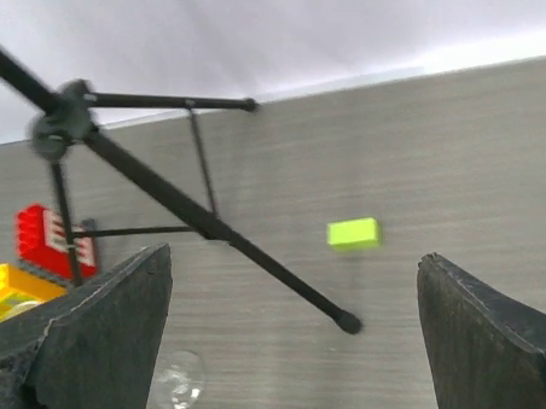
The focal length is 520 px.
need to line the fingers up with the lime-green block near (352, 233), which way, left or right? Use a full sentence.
To center on the lime-green block near (352, 233), the arm must translate right.

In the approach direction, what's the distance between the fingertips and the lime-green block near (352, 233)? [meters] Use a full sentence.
The remaining forward travel before the fingers are even with the lime-green block near (352, 233) is 0.240 m.

